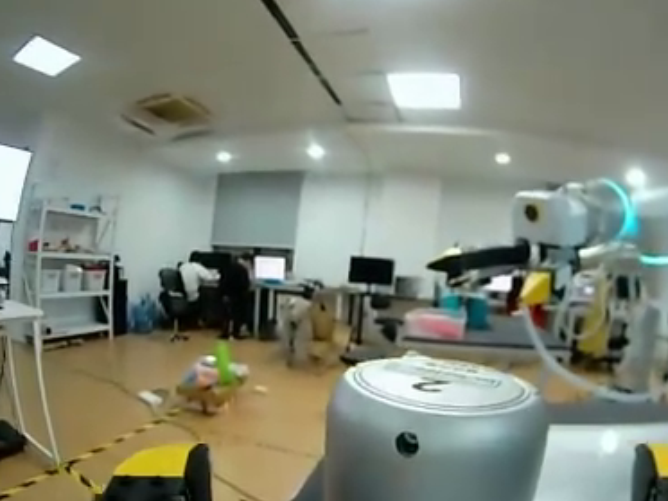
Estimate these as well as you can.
Q1. how far is the spot at <205, 347> from the spot at <609, 171> in real life
A1. 5.41 m

Q2. Which of the two, the spot at <609, 171> or the spot at <654, 97>, is further from the camera?
A2. the spot at <609, 171>

Q3. I want to know how far the spot at <318, 232> is from the camera.
A3. 5.05 m

Q4. how far the spot at <469, 79> from the spot at <559, 164>
A4. 2.10 m

Q5. Distance from camera: which is greater, the spot at <559, 164> or the spot at <469, 79>?
A5. the spot at <559, 164>

Q6. Tell me which of the spot at <191, 43> and the spot at <205, 347> sits nearer to the lens.
A6. the spot at <191, 43>

